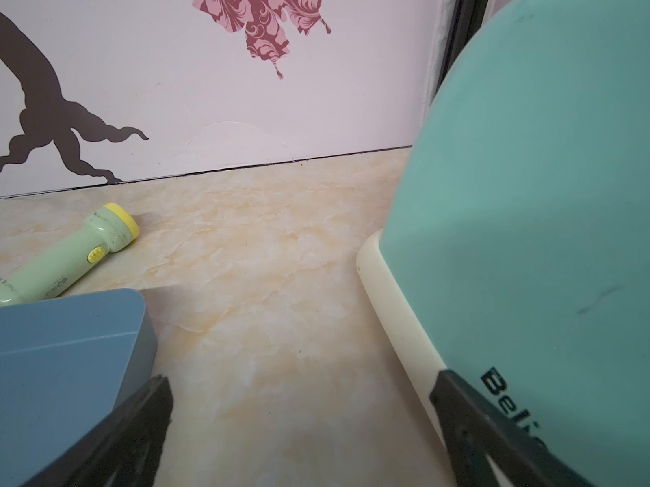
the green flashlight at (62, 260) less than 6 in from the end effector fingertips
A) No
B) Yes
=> A
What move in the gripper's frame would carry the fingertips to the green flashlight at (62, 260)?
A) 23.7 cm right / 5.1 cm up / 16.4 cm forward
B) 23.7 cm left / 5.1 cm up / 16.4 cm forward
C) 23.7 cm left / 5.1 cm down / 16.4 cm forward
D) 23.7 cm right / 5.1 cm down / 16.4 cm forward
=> C
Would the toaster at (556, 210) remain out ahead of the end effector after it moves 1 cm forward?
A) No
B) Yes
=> B
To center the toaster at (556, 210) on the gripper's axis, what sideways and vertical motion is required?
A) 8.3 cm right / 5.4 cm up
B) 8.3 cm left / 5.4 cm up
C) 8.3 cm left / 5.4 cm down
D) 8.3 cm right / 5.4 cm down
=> A
